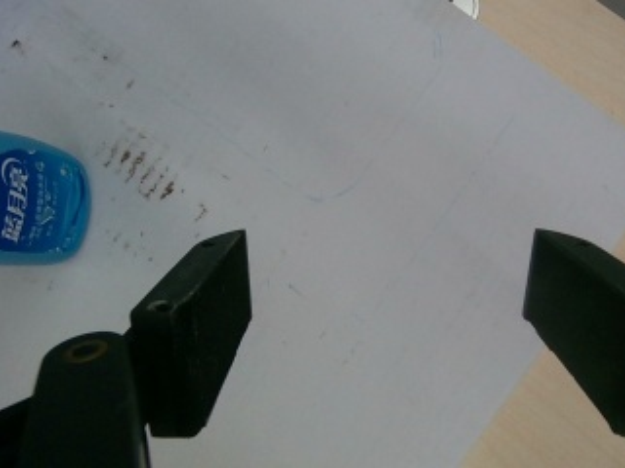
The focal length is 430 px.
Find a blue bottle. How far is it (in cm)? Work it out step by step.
Pixel: (12, 184)
Edges: (12, 135), (12, 262)
Apparent span = 262 − 135 = 127 px
Actual span ≈ 8.2 cm
Depth = focal length × actual span / apparent span = 430 × 8.2 / 127 = 27.8 cm
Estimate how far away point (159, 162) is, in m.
0.34
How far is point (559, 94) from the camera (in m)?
0.35
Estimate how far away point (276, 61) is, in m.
0.35
